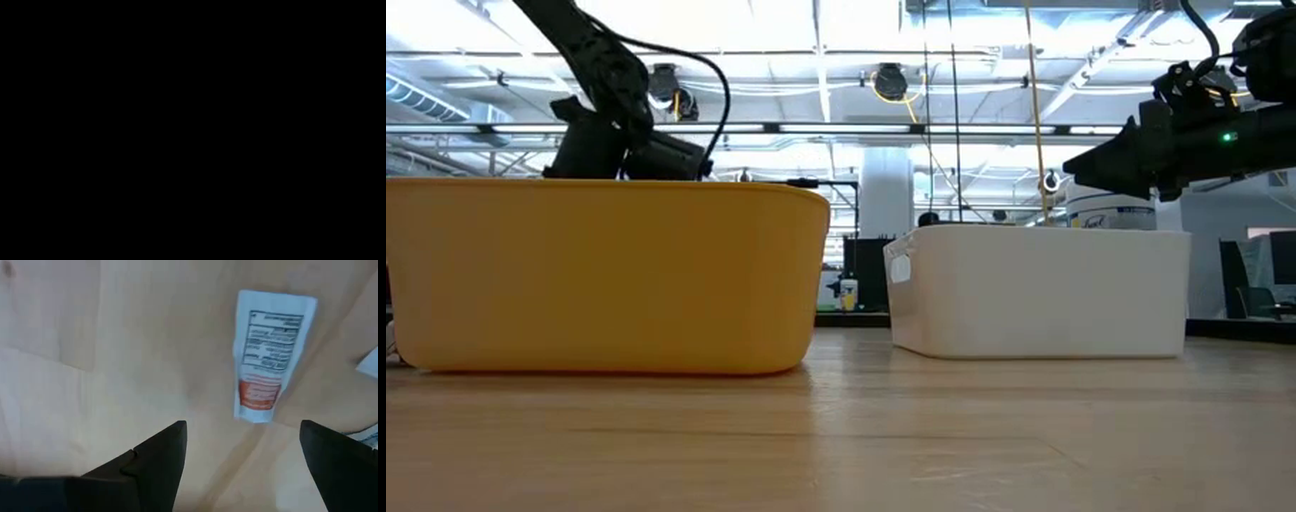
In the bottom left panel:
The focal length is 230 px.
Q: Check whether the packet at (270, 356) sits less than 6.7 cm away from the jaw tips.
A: Yes
